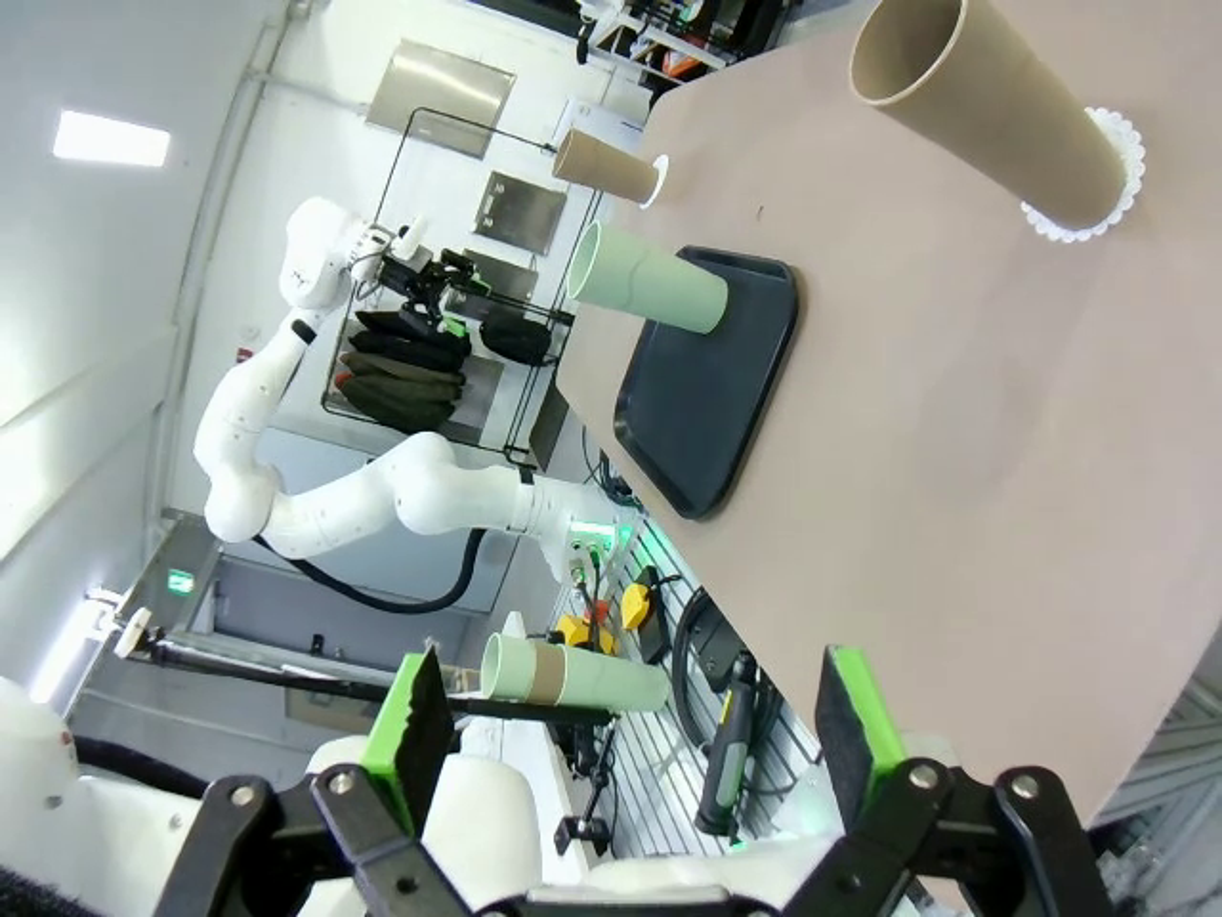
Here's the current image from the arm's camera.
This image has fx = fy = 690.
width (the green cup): 0.07 meters
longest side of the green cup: 0.18 meters
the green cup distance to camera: 0.67 meters
